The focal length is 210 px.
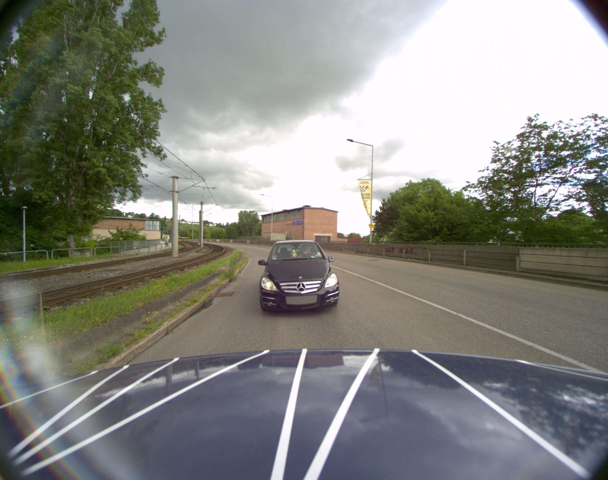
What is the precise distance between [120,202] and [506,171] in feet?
102

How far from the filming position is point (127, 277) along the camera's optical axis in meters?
9.35

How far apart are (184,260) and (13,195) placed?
1524 centimetres

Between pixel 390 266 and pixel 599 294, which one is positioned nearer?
pixel 599 294

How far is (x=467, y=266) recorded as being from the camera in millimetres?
9719

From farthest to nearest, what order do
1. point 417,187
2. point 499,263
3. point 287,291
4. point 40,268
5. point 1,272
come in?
point 417,187 → point 40,268 → point 1,272 → point 499,263 → point 287,291

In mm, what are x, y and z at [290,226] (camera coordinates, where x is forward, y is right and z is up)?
(54805, -3918, 4145)

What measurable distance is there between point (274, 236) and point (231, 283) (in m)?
40.5

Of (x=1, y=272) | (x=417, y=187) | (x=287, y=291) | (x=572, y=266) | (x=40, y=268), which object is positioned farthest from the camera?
(x=417, y=187)

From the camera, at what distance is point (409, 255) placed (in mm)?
13466

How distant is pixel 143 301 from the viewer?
5.03 m

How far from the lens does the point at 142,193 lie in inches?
865

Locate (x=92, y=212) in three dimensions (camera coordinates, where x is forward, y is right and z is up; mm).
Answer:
(16918, -16873, 2336)

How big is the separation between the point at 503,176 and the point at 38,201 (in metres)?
36.0

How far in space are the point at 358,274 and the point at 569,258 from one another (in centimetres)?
656

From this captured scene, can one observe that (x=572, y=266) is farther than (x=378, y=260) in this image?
No

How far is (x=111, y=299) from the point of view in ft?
19.8

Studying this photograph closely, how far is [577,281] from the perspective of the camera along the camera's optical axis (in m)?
6.24

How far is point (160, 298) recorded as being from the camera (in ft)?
16.8

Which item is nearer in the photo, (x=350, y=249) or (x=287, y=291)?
(x=287, y=291)

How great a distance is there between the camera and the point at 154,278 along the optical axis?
8912mm

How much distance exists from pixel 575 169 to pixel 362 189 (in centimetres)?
1299

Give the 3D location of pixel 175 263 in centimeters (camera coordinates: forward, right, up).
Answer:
(1510, -920, -146)
